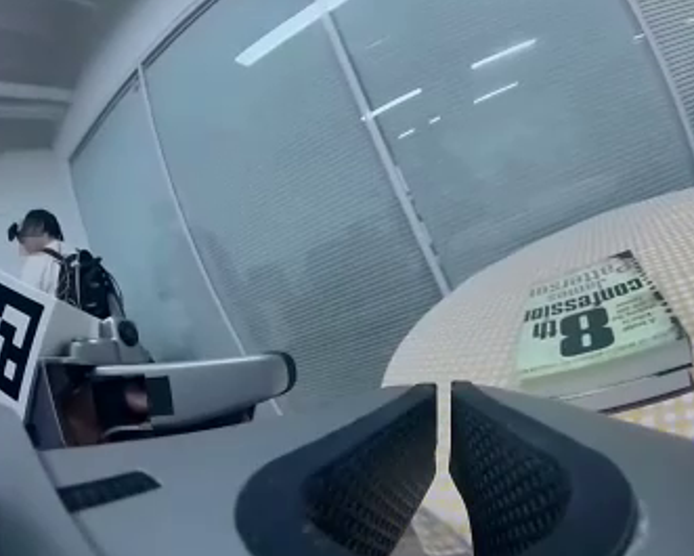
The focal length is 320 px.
1. What's the range from the camera to the green paperback at <600, 317>, in cm?
27.1
2. Do you think pixel <365, 72> or pixel <179, 53> is closer to the camera?
pixel <365, 72>
3. Pixel <521, 223> vs pixel <248, 145>: is the first one farther from the camera?
no
4. Which is further off, pixel <651, 206> or pixel <244, 141>?
pixel <244, 141>
5. If you measured straight from pixel <651, 206> to the green paperback at <600, 317> with a ruler, what would you get, in cm?
66.2
6. What's the distance from my viewpoint to pixel <600, 252>, in cm?
53.8
